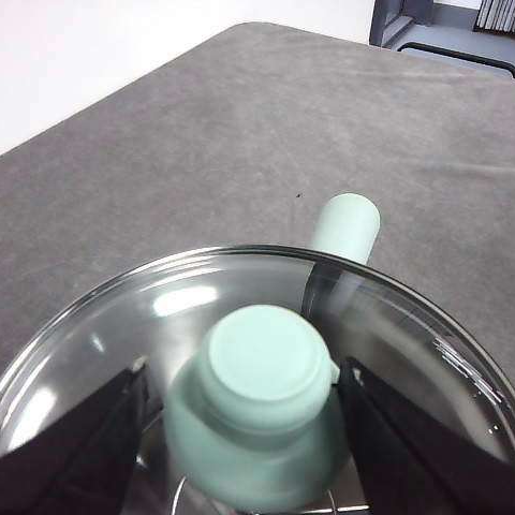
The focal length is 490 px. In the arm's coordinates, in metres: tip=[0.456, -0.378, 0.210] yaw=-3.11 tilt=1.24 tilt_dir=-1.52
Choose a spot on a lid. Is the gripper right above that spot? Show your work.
Lid: pixel (156, 311)
Spot straight below the gripper: (248, 375)
Error right in the picture ~ -0.036 m
Error up in the picture ~ 0.052 m
Picture right, in the arm's axes = (cos(yaw), sin(yaw)) = (cos(-3.11), sin(-3.11)) = (-1.000, -0.032)
Picture up, in the arm's axes = (-sin(yaw), cos(yaw)) = (0.032, -1.000)
Move = error right * picture right + error up * picture up = -0.036 * (-1.000, -0.032) + 0.052 * (0.032, -1.000) = (0.038, -0.051) m
Goal = tip + move = (0.456, -0.378) + (0.038, -0.051) = (0.494, -0.429) m
Distance to move = sqrt(0.038**2 + (-0.051)**2) = 0.064 m
Lined up (within 0.02 m)? 0.064 >= 0.02, so no
